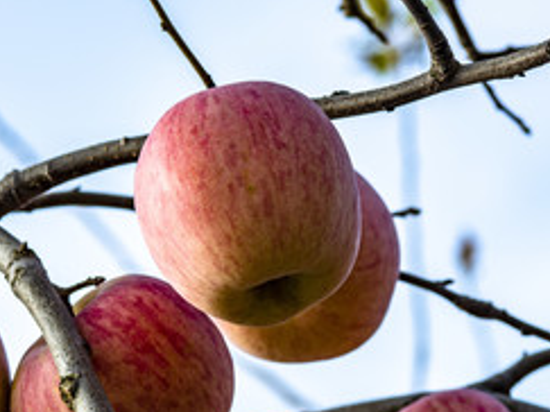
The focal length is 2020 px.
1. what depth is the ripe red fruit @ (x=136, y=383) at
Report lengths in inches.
approximately 28.3 in
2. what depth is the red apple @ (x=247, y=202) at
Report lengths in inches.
approximately 28.1 in
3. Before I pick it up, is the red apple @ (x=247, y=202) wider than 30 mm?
yes
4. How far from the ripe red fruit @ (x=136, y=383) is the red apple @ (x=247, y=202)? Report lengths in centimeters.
approximately 7.5 cm
